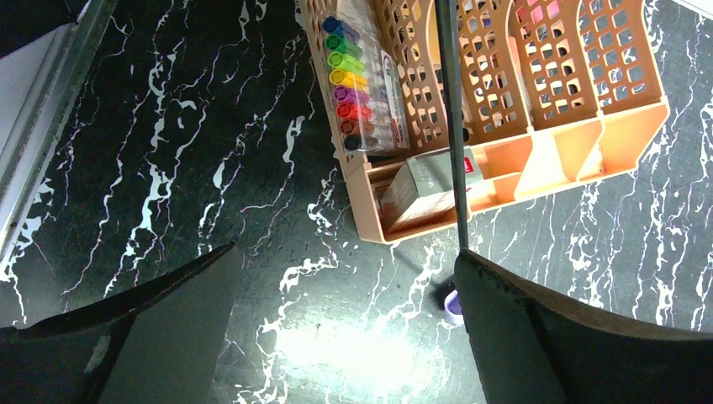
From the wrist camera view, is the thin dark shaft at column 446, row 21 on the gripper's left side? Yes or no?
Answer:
No
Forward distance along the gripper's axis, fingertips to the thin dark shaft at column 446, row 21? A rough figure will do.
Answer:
9 centimeters forward.
